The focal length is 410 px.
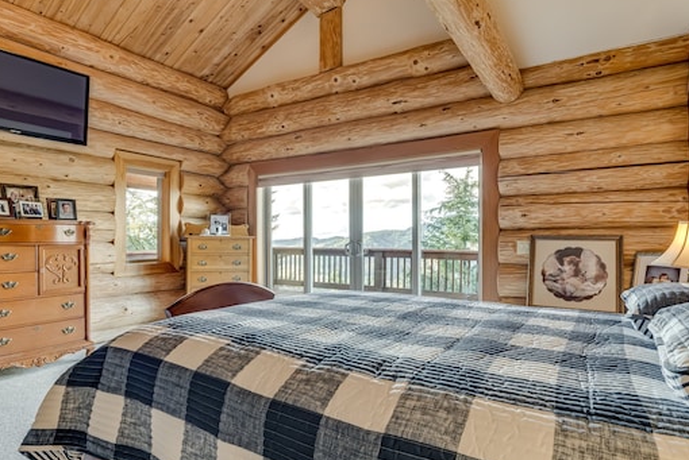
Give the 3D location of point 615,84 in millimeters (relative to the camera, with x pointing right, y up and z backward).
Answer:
(2047, 1099, -3179)

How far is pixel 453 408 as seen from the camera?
0.90 m

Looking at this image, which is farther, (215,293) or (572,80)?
(572,80)

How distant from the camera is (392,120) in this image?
4.08 meters

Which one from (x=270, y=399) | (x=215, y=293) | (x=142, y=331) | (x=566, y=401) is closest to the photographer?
(x=566, y=401)

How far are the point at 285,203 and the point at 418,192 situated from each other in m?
1.73

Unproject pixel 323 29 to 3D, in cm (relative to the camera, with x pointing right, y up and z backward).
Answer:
(-22, 211, -439)

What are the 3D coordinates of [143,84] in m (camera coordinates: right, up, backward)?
(-2.10, 1.52, -4.30)

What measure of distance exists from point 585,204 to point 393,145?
177 centimetres

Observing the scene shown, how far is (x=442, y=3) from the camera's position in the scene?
2.18m

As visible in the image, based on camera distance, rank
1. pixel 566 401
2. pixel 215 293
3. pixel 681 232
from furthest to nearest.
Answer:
1. pixel 215 293
2. pixel 681 232
3. pixel 566 401

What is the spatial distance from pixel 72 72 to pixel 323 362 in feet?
12.6

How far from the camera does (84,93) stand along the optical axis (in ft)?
12.2

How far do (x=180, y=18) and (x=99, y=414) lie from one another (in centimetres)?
389

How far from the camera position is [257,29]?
4.57 meters

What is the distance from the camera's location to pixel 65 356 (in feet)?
12.2

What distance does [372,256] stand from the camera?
15.5ft

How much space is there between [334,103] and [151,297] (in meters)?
2.93

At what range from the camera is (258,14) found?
4386 millimetres

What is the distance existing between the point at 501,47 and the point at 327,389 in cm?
260

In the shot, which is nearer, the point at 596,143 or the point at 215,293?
the point at 215,293

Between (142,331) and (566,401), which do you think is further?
(142,331)

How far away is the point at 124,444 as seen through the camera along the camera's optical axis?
4.27 ft
